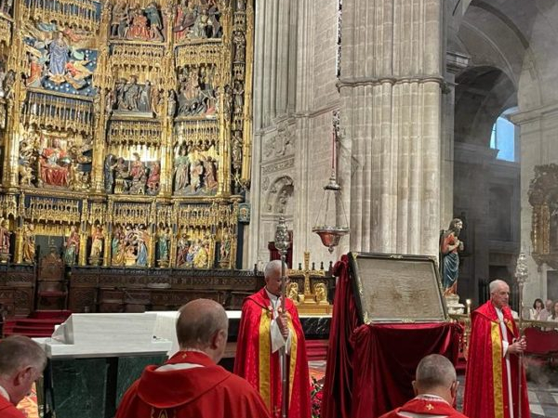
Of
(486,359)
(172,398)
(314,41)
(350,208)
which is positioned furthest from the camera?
(314,41)

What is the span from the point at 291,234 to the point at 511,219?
11.2 m

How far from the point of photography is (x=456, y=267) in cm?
1277

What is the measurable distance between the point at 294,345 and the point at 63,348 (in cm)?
183

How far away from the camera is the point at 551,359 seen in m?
10.5

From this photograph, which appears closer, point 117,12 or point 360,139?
point 360,139

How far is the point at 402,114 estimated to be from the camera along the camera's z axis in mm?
13333

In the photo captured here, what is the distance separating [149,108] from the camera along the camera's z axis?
66.4 ft

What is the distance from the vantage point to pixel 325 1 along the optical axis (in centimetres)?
1652

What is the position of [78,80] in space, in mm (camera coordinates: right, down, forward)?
(-5822, -3739, 19870)

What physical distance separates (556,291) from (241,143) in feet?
31.5

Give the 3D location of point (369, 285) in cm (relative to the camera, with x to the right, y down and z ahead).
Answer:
(74, 62, 539)

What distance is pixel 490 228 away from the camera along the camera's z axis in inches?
928

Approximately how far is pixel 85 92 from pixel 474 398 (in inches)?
653

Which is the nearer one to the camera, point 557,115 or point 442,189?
point 442,189

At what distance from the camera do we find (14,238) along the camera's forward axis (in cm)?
1828

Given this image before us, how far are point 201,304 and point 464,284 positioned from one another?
2115 centimetres

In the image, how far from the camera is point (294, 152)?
696 inches

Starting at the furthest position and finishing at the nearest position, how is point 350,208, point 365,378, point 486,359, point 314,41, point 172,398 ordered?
1. point 314,41
2. point 350,208
3. point 486,359
4. point 365,378
5. point 172,398

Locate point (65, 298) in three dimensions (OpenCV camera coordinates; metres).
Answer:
(-5.43, 2.29, 17.17)

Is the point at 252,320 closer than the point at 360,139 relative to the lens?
Yes

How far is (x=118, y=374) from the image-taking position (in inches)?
173

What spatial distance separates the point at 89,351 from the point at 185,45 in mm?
17244
